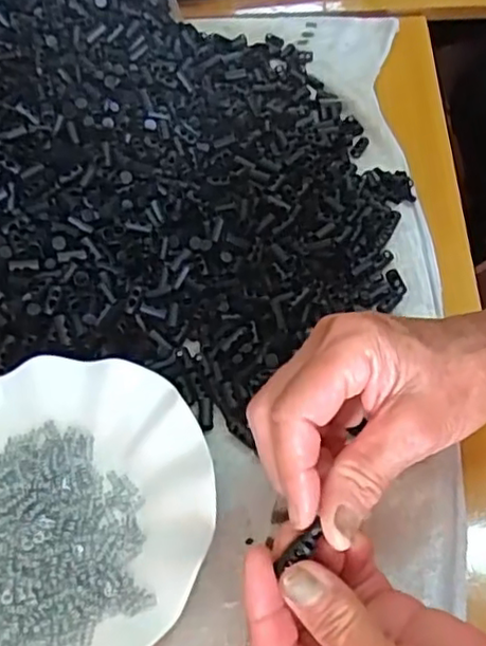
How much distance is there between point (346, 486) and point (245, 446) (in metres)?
0.123

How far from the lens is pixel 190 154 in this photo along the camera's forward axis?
498 millimetres

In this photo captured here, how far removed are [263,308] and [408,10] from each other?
0.424 m

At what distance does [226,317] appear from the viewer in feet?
1.413

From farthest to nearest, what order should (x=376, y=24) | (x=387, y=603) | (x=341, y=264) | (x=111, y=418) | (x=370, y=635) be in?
(x=376, y=24) → (x=341, y=264) → (x=111, y=418) → (x=387, y=603) → (x=370, y=635)

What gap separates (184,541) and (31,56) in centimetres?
38.2

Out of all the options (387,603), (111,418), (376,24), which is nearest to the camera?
(387,603)

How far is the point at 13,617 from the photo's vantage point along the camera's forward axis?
13.34 inches

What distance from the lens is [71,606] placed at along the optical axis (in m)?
0.344

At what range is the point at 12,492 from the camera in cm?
38.1

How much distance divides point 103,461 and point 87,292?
110 mm

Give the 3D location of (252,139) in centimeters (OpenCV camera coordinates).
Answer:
(0.8, -14.3, 51.8)

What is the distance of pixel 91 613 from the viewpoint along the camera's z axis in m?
0.337

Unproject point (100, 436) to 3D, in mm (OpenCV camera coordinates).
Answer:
(-83, 65, 401)

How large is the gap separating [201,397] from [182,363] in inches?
1.10

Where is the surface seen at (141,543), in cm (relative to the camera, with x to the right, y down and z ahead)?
(-5.3, 11.6, 36.2)

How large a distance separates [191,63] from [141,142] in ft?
0.315

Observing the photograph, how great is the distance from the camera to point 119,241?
0.464 metres

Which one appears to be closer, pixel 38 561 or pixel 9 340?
pixel 38 561

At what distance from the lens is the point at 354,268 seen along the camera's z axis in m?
0.452

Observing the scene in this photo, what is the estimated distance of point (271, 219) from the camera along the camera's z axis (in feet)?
1.537

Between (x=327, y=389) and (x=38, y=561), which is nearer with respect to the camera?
(x=327, y=389)

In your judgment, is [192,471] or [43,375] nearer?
[192,471]
